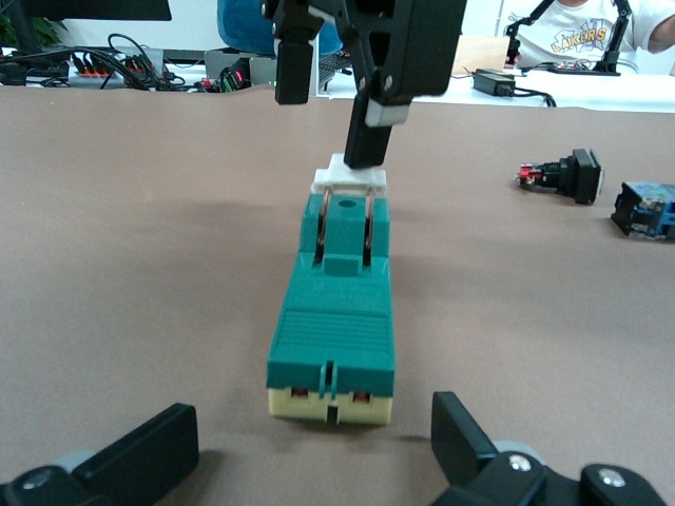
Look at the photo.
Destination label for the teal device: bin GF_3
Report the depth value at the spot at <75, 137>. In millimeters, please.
436
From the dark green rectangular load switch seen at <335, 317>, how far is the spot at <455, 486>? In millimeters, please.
74
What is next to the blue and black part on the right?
A small black part with red at one end is next to it.
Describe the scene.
A teal device with a white end piece and a cream base lies on a brown work surface, with a black robot arm reaching down to it. Two small dark parts sit to the right, and black gripper fingers show at the bottom. Behind are cables, electronics and a person in a white T-shirt.
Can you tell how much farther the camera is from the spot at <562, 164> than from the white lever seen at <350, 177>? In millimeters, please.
125
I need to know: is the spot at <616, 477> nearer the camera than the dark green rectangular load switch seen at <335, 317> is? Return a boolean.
true
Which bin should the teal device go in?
Bin GF_3
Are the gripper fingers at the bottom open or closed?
Open, spread wide apart
